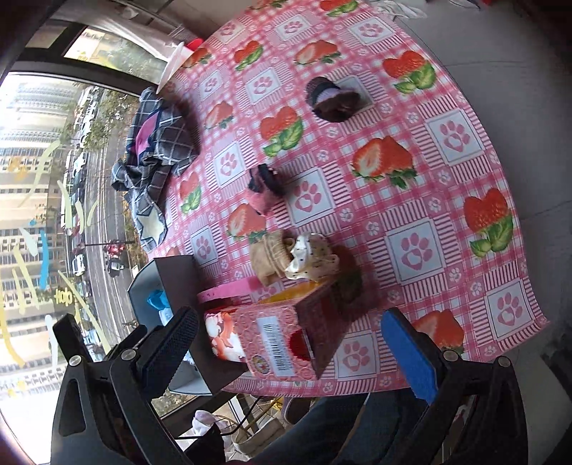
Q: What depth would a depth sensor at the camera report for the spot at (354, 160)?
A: 28.5 centimeters
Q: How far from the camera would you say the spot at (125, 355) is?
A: 6.1 centimeters
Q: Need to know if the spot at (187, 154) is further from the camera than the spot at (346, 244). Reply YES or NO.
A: YES
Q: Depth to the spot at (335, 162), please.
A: 29.9 centimeters
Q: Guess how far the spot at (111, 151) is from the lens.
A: 94.9 centimeters
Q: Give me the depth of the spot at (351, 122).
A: 28.1 centimeters
